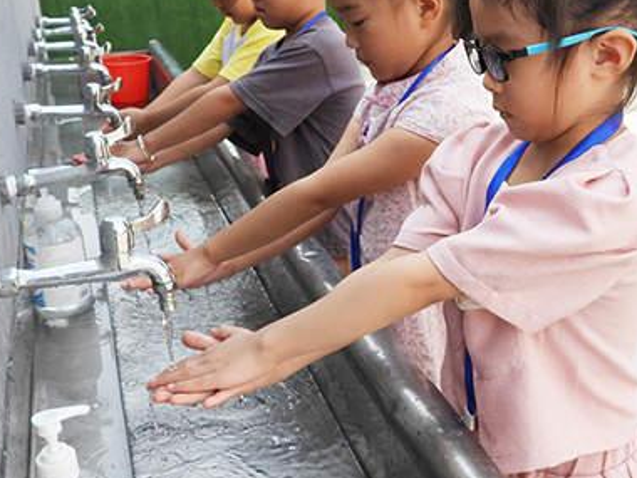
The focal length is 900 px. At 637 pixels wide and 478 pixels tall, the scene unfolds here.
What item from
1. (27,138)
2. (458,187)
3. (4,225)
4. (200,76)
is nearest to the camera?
(458,187)

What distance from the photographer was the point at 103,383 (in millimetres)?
1538

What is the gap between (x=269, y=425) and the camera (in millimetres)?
1431

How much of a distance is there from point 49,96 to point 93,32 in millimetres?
317

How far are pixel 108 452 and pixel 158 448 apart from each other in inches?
3.0

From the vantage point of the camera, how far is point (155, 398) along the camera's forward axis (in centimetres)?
110

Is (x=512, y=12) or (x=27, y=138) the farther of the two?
(x=27, y=138)

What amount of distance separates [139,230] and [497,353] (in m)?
0.49

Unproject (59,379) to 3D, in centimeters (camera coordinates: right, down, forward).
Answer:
(-44, 24, 154)

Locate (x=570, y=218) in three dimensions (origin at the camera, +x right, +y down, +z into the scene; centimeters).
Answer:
(29, -2, 101)

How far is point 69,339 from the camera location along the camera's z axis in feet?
5.54

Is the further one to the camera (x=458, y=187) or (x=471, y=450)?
(x=458, y=187)

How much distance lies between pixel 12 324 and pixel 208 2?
19.5 feet

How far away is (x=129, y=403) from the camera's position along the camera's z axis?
4.95ft

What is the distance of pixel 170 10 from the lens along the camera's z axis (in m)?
7.10

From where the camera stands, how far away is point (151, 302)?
1890 mm

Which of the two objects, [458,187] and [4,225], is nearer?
[458,187]

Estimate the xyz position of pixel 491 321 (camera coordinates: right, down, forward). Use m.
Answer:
(0.22, 0.11, 1.15)

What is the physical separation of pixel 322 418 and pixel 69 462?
57cm

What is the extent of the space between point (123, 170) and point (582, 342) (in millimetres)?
869

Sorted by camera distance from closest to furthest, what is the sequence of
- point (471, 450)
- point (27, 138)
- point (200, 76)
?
1. point (471, 450)
2. point (27, 138)
3. point (200, 76)

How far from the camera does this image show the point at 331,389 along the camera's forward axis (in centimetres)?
146

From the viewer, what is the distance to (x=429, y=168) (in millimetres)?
1310
